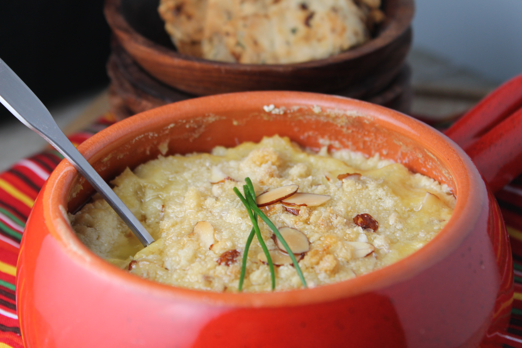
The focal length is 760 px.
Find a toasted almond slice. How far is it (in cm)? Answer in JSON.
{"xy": [305, 200], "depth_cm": 27.4}
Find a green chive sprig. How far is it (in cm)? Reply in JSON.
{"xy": [257, 231], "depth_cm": 25.1}
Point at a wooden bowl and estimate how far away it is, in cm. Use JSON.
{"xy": [161, 94], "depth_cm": 38.3}
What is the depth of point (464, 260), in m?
0.232
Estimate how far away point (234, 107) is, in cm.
31.0
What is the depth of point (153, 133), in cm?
30.0
